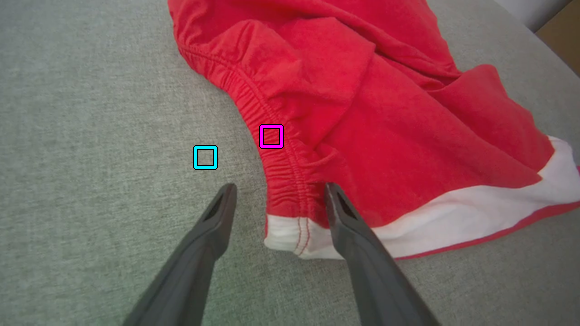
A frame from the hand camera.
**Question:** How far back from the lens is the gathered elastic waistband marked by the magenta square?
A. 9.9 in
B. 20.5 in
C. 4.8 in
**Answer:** C

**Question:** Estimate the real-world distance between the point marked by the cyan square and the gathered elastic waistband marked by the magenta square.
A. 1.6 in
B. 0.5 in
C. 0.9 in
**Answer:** A

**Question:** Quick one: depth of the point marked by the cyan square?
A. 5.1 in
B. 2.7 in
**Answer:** A

